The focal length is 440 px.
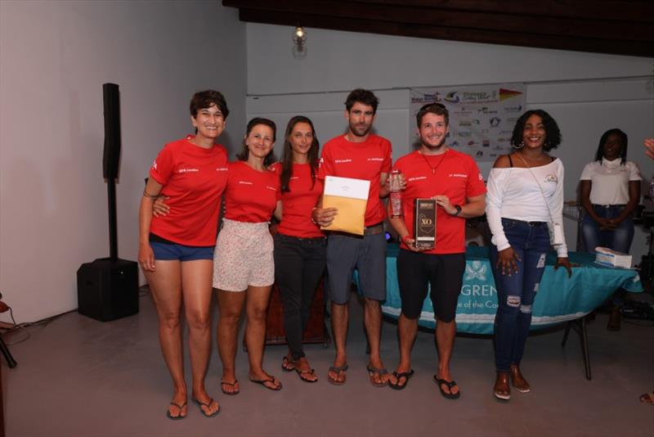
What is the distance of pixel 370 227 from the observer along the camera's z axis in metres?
2.64

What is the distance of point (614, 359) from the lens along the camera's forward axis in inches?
127

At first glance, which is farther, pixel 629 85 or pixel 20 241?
pixel 629 85

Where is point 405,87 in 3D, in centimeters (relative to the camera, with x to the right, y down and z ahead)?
(121, -200, 679)

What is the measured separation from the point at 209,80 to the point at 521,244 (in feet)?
17.2

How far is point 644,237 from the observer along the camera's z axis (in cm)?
608

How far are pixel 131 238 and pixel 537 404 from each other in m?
4.29

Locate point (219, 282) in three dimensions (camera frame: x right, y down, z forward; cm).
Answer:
(-58, 35, 241)

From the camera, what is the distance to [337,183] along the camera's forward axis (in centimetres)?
246

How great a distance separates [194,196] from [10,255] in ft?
7.95

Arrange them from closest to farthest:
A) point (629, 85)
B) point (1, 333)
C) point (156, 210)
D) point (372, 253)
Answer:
point (156, 210), point (372, 253), point (1, 333), point (629, 85)

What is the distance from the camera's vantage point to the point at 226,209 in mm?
2461

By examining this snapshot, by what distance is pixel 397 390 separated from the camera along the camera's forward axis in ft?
8.87

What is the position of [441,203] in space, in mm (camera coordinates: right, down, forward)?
(626, -83, 2436)

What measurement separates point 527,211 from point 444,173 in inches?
21.2

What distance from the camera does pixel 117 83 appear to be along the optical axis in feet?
15.6

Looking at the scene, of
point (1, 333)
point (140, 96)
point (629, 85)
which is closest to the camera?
point (1, 333)

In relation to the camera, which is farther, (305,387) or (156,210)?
(305,387)

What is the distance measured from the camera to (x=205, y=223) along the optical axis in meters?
2.32

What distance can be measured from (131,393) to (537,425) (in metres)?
2.31

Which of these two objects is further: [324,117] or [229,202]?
[324,117]

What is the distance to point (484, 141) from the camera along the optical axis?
6570 millimetres

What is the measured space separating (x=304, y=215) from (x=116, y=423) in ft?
4.93
